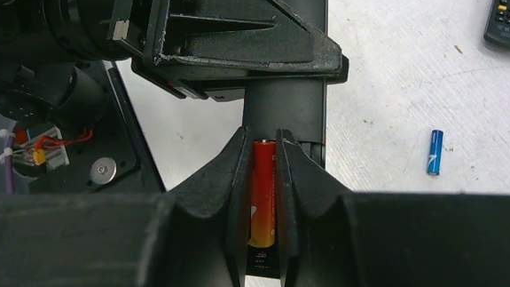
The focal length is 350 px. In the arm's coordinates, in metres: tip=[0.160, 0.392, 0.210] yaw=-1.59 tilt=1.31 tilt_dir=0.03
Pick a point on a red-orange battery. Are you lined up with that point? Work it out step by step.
Red-orange battery: pixel (262, 193)
Spot straight below the gripper: (265, 141)
Gap right in the picture ≈ 0.000 m
Gap up in the picture ≈ -0.024 m
Picture right, in the arm's axes = (cos(yaw), sin(yaw)) = (cos(-1.59), sin(-1.59)) = (-0.019, -1.000)
Picture up, in the arm's axes = (-sin(yaw), cos(yaw)) = (1.000, -0.019)
Move = gap right * picture right + gap up * picture up = 0.000 * (-0.019, -1.000) + (-0.024) * (1.000, -0.019) = (-0.024, 0.000) m
New position = tip + move = (0.160, 0.392) + (-0.024, 0.000) = (0.136, 0.392) m
Length of the move = sqrt((-0.024)^2 + 0.000^2) = 0.024 m
Lined up (within 0.02 m)? 0.024 >= 0.02, so no
